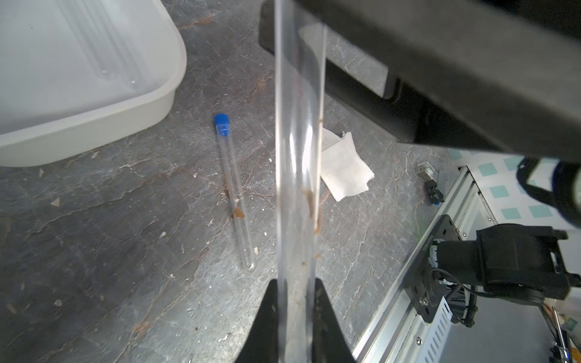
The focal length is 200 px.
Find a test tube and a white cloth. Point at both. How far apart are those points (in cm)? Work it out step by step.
Test tube: at (221, 119), depth ≈ 22.5 cm
White cloth: at (346, 173), depth ≈ 29.2 cm
Difference across the image ≈ 16.6 cm
Depth difference = 29.2 − 22.5 = 6.7 cm
Distance = √(difference across the image² + depth difference²) = √(16.6² + 6.7²) = 17.9 cm
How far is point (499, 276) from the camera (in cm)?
26.1
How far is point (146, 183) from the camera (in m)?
0.184
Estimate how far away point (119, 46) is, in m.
0.201
